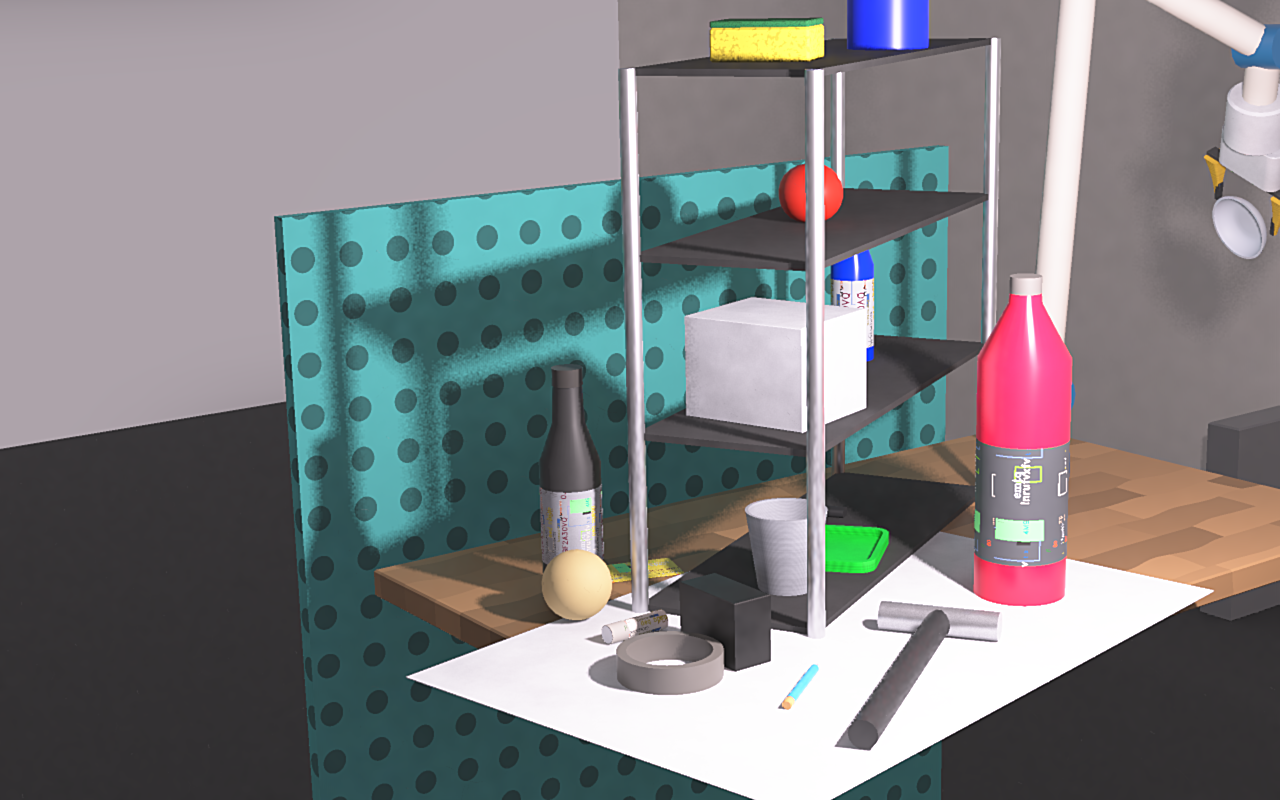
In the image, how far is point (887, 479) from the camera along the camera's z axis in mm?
2279

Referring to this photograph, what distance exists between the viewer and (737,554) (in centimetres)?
201.3

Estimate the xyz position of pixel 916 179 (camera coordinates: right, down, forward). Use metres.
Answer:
(0.364, -0.290, 2.566)

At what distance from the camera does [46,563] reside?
4.829m

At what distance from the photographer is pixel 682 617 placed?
1759 mm

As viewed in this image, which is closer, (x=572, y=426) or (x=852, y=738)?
(x=852, y=738)

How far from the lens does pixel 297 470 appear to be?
2.109 meters

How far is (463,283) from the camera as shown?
218.7 cm

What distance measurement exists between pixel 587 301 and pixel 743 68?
623 mm

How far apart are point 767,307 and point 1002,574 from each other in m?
0.341

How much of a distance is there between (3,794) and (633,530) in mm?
2087

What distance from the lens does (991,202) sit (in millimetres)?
2155

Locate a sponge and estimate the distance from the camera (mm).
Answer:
[766,40], 1786 mm

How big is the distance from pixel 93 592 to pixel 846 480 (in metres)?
2.803

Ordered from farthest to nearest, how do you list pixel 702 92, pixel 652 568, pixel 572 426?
pixel 702 92 > pixel 652 568 > pixel 572 426

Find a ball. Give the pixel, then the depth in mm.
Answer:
[576, 584], 1812 mm

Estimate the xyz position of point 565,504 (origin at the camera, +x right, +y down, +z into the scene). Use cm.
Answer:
(-7.1, 10.0, 186.3)

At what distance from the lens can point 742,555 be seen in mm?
2009

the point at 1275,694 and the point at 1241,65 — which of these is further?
the point at 1275,694
